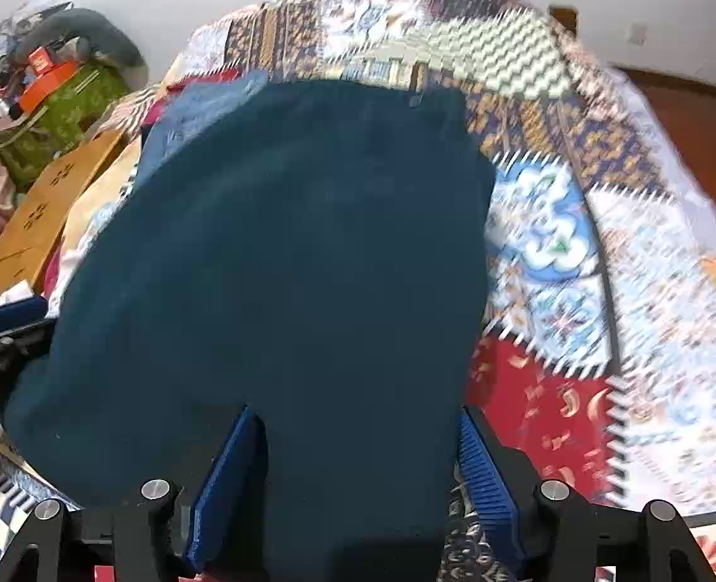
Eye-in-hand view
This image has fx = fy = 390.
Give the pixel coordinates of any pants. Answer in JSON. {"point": [288, 253]}
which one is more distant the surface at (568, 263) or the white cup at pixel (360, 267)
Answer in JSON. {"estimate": null}
